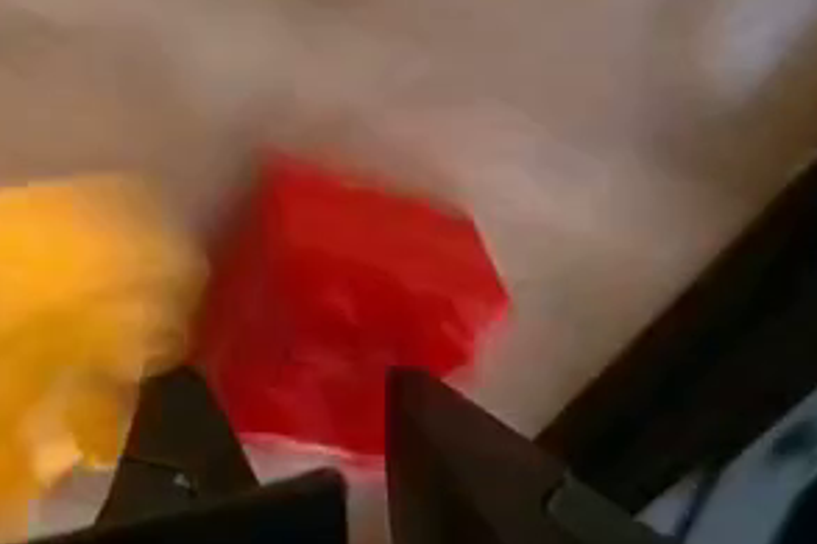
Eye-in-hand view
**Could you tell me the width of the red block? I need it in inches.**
1.5 inches.

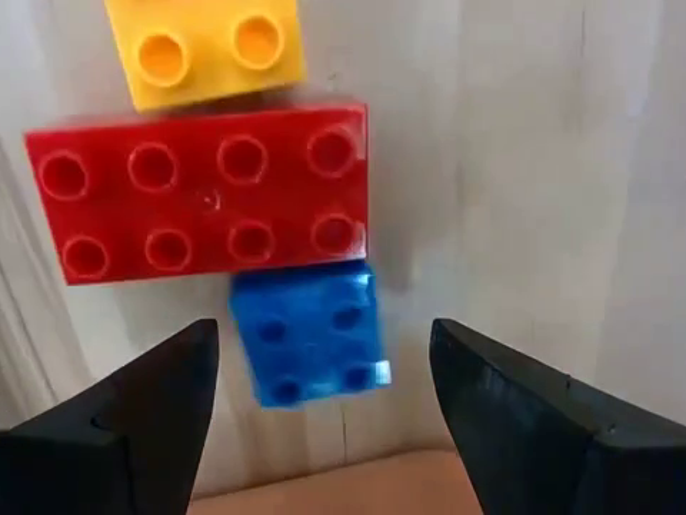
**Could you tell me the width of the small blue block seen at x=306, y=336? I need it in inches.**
1.1 inches.

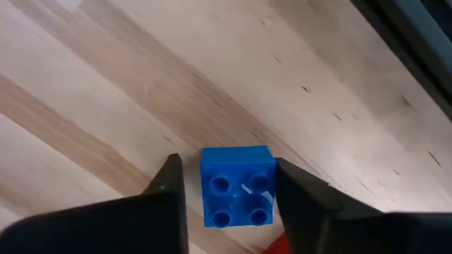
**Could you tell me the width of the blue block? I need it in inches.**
1.1 inches.

